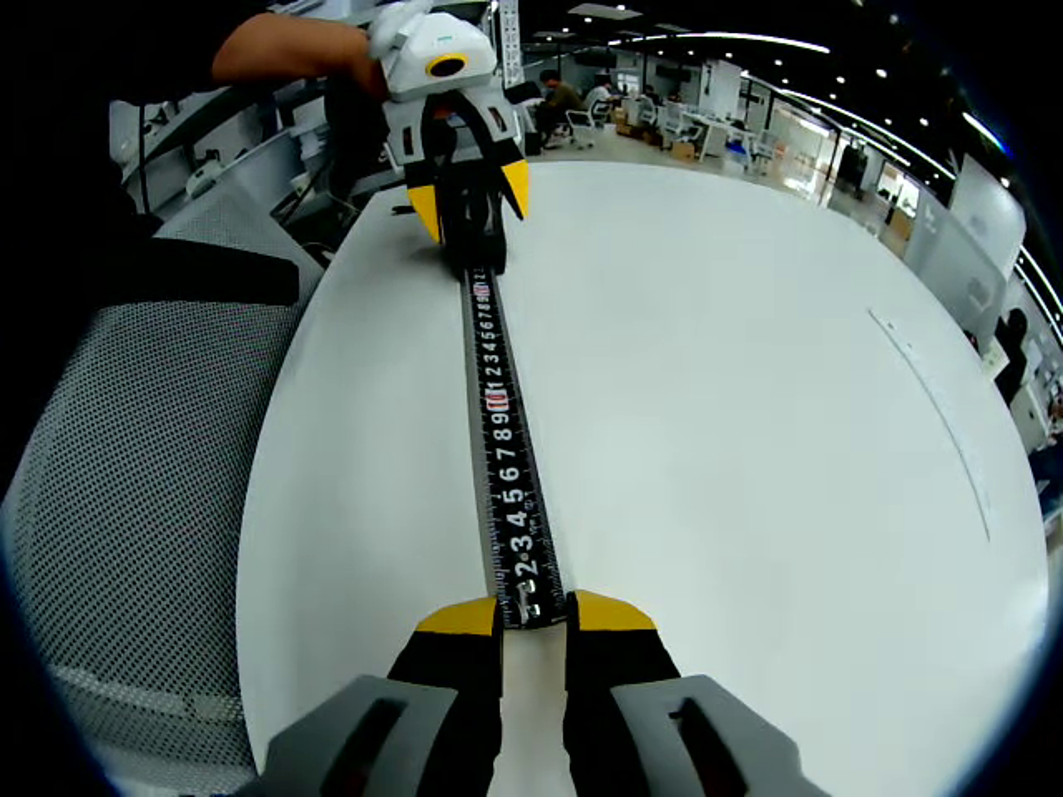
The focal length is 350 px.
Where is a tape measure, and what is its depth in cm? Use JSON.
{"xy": [529, 590], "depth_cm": 11.9}
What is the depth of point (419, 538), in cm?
14.0
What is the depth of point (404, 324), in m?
0.217
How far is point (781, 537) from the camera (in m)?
0.130
